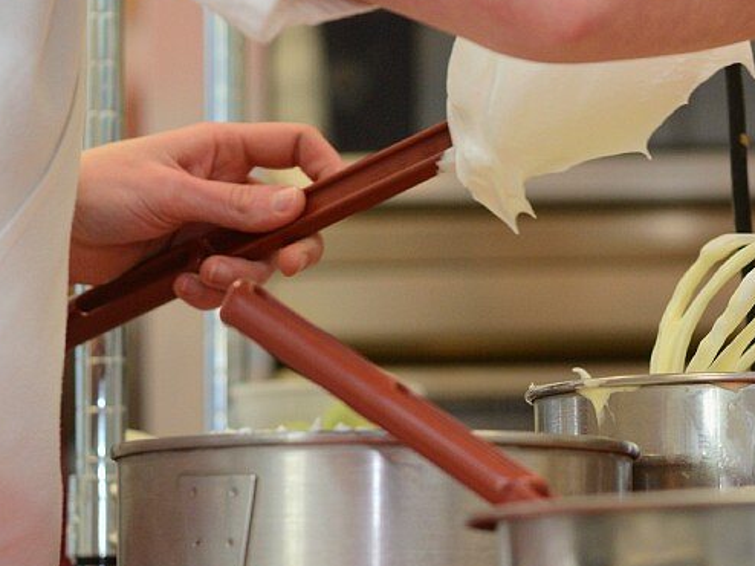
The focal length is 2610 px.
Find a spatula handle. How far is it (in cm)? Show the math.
Pixel: (260, 243)
Endpoints: (68, 325), (451, 143)
Span in pixels = √((451 - 68)² + (325 - 143)²) = 424 px
True span ≈ 20.5 cm
Depth = focal length × true span / span in pixels = 2610 × 20.5 / 424 = 126.2 cm
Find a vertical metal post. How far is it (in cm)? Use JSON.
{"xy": [95, 470], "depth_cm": 148.8}
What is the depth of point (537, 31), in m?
1.020
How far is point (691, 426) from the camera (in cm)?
118.7
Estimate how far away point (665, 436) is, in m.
1.194
